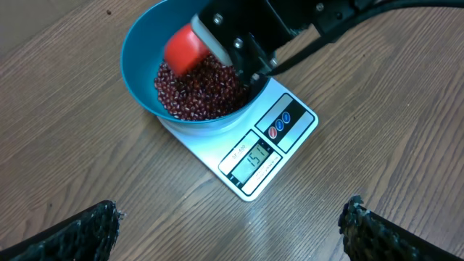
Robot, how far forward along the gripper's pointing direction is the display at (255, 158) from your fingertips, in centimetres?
18.5 cm.
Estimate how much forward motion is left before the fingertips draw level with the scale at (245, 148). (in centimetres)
19.3 cm.
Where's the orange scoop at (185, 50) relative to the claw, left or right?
Left.
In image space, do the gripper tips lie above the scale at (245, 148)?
No.
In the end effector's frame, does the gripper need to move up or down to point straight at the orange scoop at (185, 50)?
Up.
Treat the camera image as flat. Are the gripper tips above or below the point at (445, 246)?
Above.
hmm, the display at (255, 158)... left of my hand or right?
Right.
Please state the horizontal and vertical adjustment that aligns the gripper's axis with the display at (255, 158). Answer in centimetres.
Right 2.9 cm, then down 9.2 cm.
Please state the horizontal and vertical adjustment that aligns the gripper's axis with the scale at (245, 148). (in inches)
Right 0.6 in, then down 3.2 in.
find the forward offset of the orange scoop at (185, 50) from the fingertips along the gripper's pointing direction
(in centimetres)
14.1 cm.
